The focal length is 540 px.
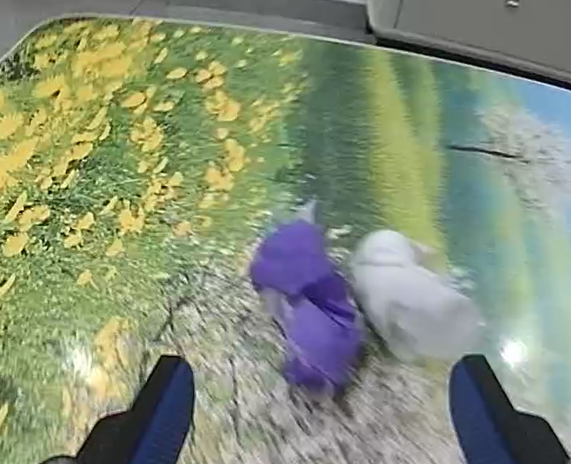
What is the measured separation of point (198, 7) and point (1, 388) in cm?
159.1

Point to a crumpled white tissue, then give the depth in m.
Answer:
[414, 293], 0.206 m

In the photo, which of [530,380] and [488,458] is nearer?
[488,458]

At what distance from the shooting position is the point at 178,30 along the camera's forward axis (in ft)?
1.346

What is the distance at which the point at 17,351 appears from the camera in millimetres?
198

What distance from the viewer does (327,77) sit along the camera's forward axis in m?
0.378

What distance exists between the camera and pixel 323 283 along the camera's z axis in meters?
0.204

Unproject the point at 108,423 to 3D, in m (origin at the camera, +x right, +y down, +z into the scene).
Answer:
(-0.032, 0.034, 0.089)

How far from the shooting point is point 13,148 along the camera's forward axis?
287 millimetres

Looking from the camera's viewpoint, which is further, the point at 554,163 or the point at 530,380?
the point at 554,163

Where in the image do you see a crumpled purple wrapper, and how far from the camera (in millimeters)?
(309, 302), 199 millimeters

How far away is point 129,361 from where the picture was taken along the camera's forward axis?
20.3cm

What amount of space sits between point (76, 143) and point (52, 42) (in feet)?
0.478

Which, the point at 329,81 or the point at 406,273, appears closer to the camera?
the point at 406,273

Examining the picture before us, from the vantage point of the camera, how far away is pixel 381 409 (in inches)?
7.85

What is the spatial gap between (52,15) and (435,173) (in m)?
1.576

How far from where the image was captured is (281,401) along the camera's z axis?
0.651ft

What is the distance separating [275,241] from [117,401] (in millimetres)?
87

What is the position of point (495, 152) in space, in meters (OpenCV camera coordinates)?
(0.138, -0.052, 0.336)
